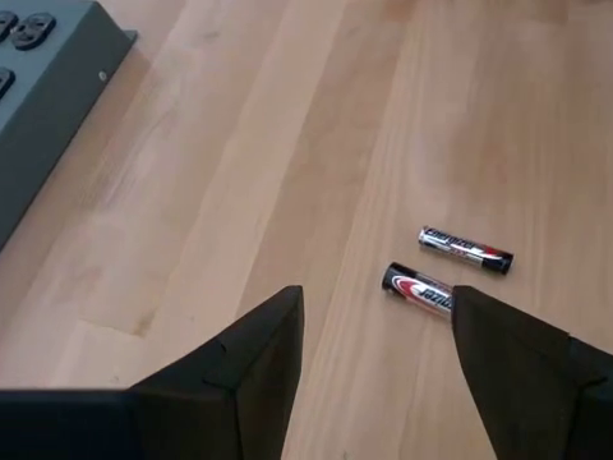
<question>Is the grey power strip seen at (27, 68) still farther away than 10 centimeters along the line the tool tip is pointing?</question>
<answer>yes</answer>
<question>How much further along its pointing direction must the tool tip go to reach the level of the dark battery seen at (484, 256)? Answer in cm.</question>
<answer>The dark battery seen at (484, 256): 7.9 centimeters.</answer>
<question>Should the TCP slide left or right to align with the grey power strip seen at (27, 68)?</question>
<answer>Left, as far as I can tell.</answer>
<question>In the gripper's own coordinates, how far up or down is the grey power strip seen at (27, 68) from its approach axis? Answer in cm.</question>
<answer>Move the gripper 6.6 centimeters up.</answer>
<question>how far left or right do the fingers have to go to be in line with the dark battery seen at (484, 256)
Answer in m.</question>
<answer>Something like 0.053 meters to the right.</answer>
